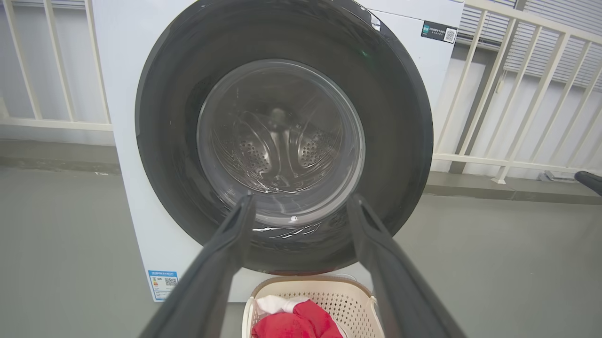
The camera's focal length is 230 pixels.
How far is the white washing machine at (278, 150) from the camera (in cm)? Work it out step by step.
Actual size: about 54.7 cm
Endpoints: (117, 150), (431, 150)
Size in pixels = 431 - 117 = 314 px
Depth = focal length * actual size / size in pixels = 230 * 54.7 / 314 = 40.1 cm
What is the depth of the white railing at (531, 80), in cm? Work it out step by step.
Actual size: about 89.4 cm
Endpoints: (513, 167), (545, 18)
Size in pixels = sqrt((545 - 513)^2 + (167 - 18)^2) = 152 px
Depth = focal length * actual size / size in pixels = 230 * 89.4 / 152 = 135.3 cm
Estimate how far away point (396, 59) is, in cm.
34.2
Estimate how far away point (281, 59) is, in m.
0.374
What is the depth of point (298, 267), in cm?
47.0
